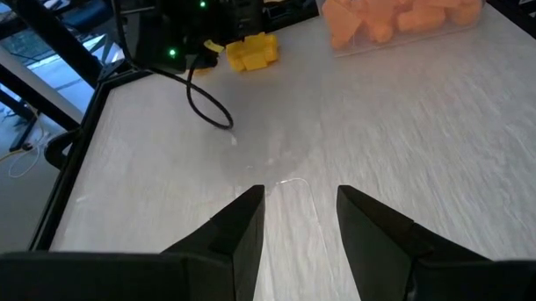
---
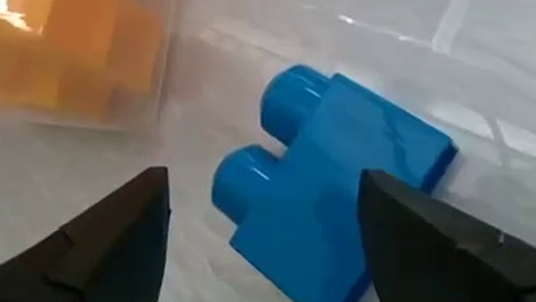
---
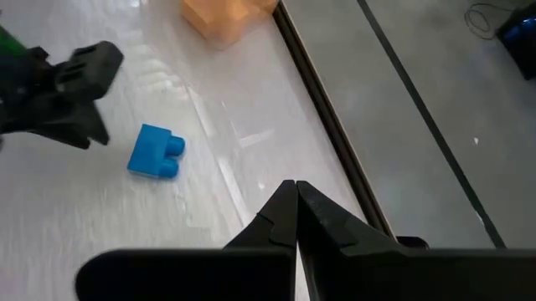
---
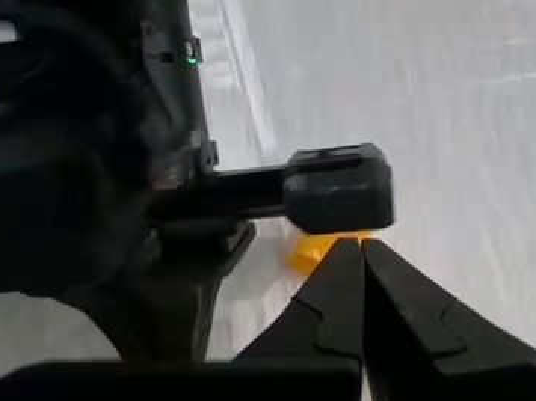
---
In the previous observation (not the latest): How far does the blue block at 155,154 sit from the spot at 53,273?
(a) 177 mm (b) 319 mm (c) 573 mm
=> a
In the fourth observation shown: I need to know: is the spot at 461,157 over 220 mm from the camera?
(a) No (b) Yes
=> b
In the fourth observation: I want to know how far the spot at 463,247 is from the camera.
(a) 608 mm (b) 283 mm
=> b
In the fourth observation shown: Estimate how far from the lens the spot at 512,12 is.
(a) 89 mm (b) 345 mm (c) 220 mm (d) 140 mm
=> b
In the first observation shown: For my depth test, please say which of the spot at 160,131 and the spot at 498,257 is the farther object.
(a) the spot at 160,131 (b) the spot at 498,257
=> a
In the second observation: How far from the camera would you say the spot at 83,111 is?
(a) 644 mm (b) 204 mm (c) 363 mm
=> b
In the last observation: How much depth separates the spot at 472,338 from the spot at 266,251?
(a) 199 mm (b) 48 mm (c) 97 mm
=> a
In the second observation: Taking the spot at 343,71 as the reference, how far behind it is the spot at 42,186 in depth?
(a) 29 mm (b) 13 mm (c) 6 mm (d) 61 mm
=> d
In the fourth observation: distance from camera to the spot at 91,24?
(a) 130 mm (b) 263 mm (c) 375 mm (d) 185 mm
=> a
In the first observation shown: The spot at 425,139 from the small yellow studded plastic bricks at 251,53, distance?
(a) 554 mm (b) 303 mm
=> b
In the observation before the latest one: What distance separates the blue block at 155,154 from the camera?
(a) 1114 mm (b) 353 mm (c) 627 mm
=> b
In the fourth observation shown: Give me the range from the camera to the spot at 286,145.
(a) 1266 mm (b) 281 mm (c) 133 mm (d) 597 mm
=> b
